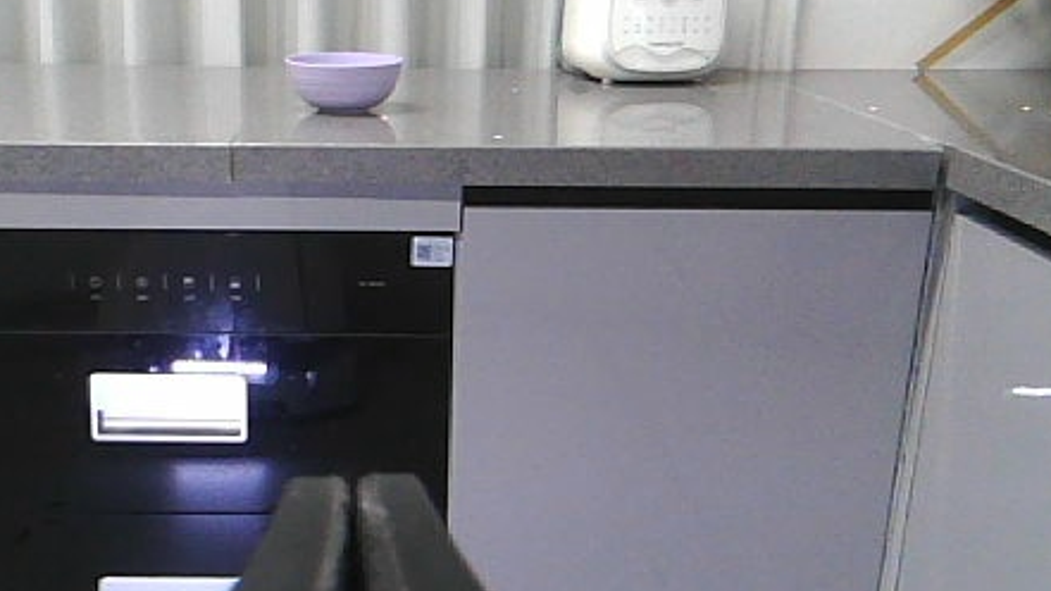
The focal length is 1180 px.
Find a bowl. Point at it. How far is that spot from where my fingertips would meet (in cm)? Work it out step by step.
Where the fingertips would meet: pixel (355, 563), depth ≈ 12.0 cm
Bowl: pixel (334, 79), depth ≈ 131.2 cm
Ahead = object depth − fingertip depth = 131.2 − 12.0 = 119.2 cm
Right of the fingertips ≈ -2.2 cm
Down from the fingertips ≈ -24.0 cm
Distance = √(ahead² + right² + down²) = √(119.2² + (-2.2)² + (-24.0)²) = 121.6 cm
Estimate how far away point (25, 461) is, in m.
1.233
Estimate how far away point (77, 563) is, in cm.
127.0
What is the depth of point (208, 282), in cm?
117.8
